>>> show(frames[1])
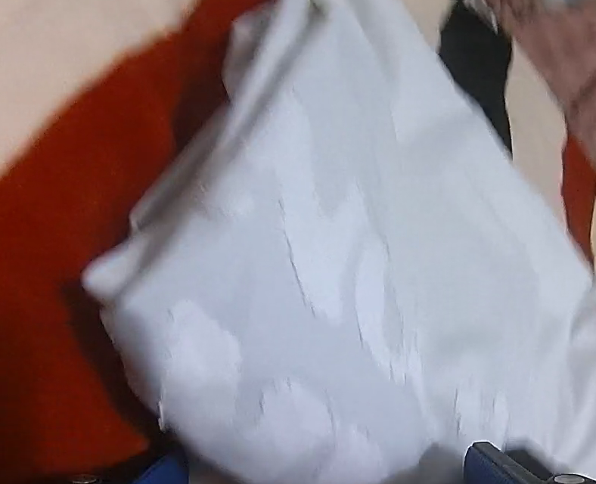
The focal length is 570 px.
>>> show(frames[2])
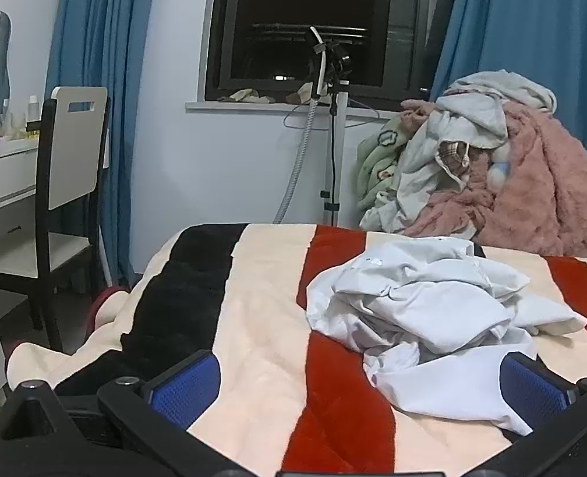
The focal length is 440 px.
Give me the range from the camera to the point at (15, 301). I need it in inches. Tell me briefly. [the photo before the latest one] The point at (15, 301) sits about 4.8 inches away.
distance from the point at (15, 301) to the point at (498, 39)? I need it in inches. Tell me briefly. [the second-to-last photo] It's about 22.3 inches.
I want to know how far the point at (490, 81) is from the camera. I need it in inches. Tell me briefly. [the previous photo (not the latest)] The depth is 19.5 inches.
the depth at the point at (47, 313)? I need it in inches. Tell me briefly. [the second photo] The point at (47, 313) sits about 47.6 inches away.
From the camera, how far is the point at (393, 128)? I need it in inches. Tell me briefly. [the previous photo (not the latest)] Approximately 8.4 inches.
